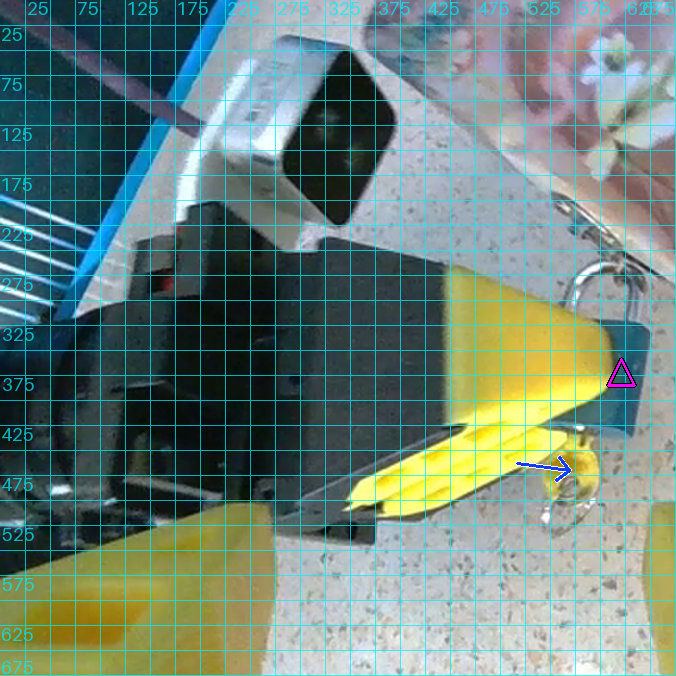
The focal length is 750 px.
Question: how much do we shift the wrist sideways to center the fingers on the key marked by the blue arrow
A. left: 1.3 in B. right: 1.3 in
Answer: B

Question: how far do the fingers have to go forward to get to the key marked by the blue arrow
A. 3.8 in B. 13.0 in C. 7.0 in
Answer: A

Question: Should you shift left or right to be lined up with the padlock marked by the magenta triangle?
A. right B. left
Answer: A

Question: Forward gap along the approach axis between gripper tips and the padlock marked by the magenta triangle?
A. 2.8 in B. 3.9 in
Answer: A

